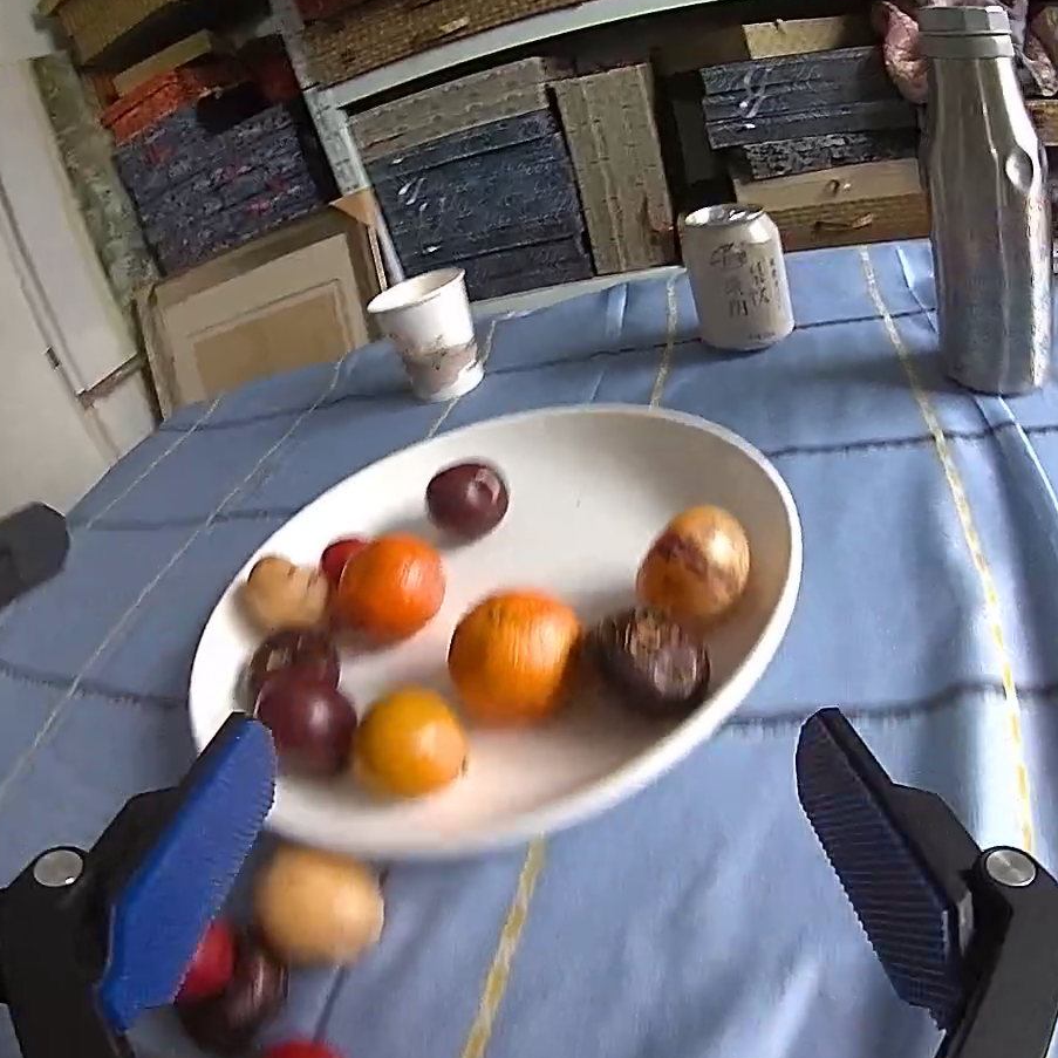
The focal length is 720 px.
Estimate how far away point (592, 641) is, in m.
0.228
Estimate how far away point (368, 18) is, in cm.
106.3
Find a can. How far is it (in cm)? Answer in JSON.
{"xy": [735, 277], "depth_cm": 42.4}
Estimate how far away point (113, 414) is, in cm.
146.5
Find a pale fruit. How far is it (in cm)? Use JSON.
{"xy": [315, 903], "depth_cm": 18.7}
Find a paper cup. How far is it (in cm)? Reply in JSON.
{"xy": [427, 332], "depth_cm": 50.0}
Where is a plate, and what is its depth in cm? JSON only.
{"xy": [536, 441], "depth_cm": 37.9}
